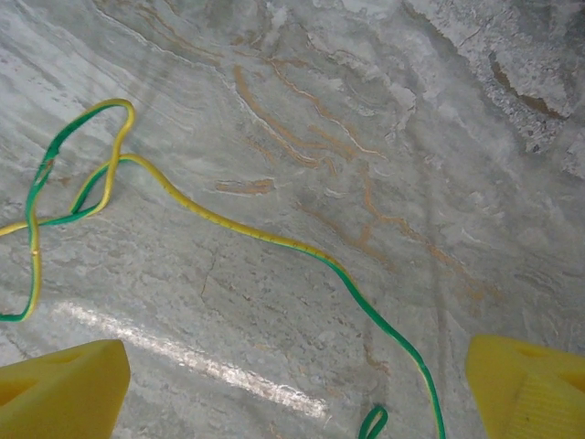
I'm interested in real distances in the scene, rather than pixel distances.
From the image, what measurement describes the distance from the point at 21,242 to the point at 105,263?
0.126ft

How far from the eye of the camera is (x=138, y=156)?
0.149 m

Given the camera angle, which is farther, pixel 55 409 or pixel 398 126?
pixel 398 126

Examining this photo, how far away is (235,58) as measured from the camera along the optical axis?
14.8 cm

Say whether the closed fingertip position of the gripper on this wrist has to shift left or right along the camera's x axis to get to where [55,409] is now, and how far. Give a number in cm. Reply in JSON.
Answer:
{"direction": "left", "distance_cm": 4.7}

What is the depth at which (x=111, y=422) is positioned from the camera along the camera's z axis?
87mm

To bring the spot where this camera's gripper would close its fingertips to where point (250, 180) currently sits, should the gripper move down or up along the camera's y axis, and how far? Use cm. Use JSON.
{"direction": "up", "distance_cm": 5.2}

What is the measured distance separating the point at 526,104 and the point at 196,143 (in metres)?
0.136

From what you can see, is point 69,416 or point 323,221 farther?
point 323,221

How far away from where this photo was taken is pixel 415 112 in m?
0.145

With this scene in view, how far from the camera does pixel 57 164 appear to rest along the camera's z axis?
5.94 inches

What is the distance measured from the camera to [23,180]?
5.97 inches

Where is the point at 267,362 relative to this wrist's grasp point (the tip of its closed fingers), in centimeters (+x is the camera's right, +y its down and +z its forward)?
(-1.2, 2.4, 5.4)

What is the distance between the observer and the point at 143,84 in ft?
0.490

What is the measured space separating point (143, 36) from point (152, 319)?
0.392 feet

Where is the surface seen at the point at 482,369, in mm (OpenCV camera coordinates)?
(47, 37, 88)

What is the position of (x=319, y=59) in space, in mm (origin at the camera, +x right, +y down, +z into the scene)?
(11, -66, 146)

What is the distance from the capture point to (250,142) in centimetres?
14.8

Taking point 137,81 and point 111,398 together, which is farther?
point 137,81

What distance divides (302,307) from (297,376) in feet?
0.094

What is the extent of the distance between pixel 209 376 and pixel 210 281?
40mm

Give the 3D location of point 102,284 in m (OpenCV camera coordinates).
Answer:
(-0.081, 0.028, 0.150)

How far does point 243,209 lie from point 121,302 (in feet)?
0.214

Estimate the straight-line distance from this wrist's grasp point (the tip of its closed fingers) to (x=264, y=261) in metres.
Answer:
0.059

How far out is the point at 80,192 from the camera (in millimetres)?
150
